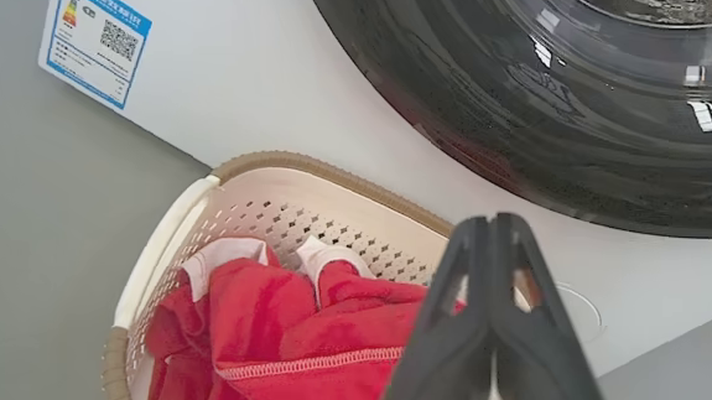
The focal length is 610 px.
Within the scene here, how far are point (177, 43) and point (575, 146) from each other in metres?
0.28

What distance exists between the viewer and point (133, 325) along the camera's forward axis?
341 mm

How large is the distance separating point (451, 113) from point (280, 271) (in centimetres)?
16.1

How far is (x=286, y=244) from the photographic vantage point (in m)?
0.48

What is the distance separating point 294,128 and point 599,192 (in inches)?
8.91

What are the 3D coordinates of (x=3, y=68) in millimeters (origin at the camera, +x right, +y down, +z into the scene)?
(-264, -102, 521)

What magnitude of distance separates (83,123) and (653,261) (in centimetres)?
46.0

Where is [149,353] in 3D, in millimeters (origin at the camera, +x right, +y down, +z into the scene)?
(-121, 91, 419)

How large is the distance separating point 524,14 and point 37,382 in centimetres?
36.8

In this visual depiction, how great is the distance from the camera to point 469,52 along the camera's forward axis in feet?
1.13

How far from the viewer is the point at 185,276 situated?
43.1cm

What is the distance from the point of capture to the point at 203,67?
45.1 centimetres

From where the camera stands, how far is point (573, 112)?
0.35m

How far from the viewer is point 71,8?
45.2 centimetres

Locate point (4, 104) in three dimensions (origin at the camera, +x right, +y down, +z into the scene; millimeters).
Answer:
(-255, -73, 509)

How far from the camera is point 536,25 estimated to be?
0.35 m

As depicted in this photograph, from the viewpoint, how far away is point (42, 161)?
0.50m

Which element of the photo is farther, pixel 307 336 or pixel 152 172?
pixel 152 172

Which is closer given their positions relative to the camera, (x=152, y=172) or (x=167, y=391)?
(x=167, y=391)

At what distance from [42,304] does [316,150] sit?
0.20 meters
